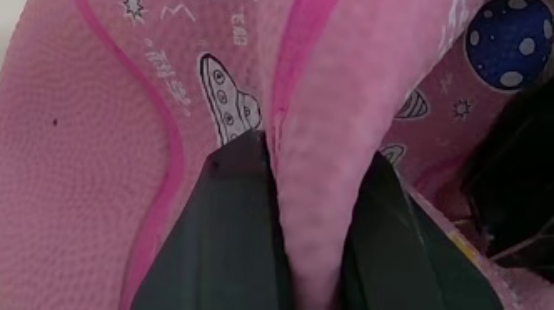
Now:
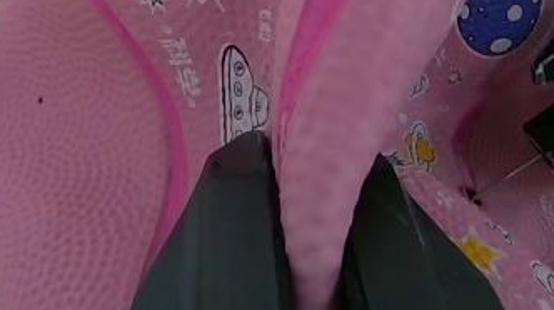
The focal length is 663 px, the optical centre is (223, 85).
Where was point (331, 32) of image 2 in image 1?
moved
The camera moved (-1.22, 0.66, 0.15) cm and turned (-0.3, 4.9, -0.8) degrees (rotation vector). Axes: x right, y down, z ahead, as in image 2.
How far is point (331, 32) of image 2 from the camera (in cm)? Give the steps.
In image 1: it moved, so can't triangulate
Estimated depth: about 6.7 cm
